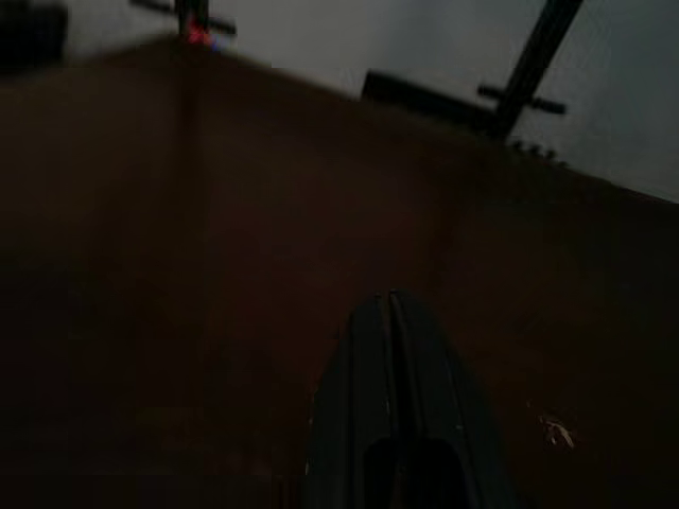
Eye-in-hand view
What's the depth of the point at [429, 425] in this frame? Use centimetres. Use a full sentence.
Looking through the camera, the point at [429, 425] is about 6.8 centimetres away.
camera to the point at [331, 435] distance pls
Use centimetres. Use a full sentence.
The camera is separated from the point at [331, 435] by 6.7 centimetres.
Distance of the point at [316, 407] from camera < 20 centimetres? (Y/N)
Y
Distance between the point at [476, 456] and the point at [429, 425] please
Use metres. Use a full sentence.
In the real scene, the point at [476, 456] and the point at [429, 425] are separated by 0.008 metres, point to point.
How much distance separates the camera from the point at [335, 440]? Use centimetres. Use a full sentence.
The distance from the camera to the point at [335, 440] is 6.6 centimetres.
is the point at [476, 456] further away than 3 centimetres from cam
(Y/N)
Y
